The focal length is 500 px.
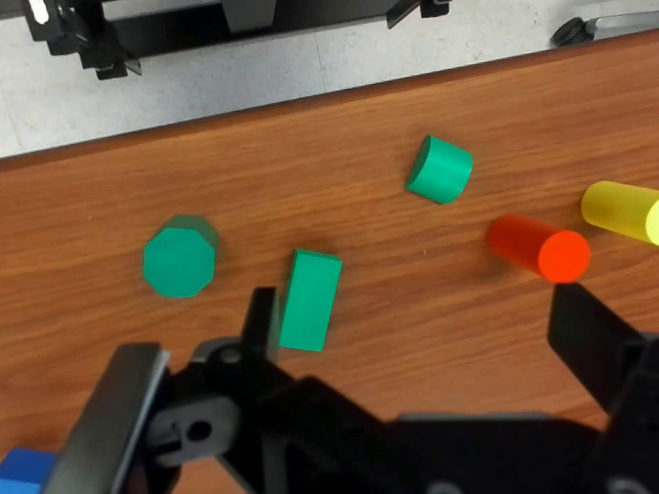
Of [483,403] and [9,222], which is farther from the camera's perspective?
[483,403]

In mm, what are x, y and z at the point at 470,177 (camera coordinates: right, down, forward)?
(94, -46, 335)

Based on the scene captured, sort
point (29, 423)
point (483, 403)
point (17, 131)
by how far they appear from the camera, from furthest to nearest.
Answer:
point (17, 131) > point (483, 403) > point (29, 423)

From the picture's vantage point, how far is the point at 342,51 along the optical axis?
102.8 centimetres

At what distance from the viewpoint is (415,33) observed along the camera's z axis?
1038 mm

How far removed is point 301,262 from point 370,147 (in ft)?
0.281

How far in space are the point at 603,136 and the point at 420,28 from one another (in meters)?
0.790

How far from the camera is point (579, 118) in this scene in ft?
1.100

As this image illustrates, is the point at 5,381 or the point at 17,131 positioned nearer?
the point at 5,381

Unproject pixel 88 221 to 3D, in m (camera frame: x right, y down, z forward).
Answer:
(-0.145, -0.016, 0.305)

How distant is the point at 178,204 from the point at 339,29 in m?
0.823

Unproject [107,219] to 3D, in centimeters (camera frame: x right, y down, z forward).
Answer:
(-13.4, -1.6, 30.6)

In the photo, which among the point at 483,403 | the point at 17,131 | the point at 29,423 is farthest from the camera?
the point at 17,131

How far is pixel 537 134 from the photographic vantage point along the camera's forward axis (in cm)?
33.4

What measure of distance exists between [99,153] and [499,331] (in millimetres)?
291

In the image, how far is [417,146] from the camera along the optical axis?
325 millimetres

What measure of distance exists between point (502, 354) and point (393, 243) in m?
0.121

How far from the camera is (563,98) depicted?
0.331m

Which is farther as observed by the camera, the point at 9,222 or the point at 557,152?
the point at 557,152

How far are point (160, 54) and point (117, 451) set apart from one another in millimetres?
996

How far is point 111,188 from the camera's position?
30.3cm

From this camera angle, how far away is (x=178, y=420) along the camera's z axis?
0.335ft

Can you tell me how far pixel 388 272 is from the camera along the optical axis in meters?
0.342
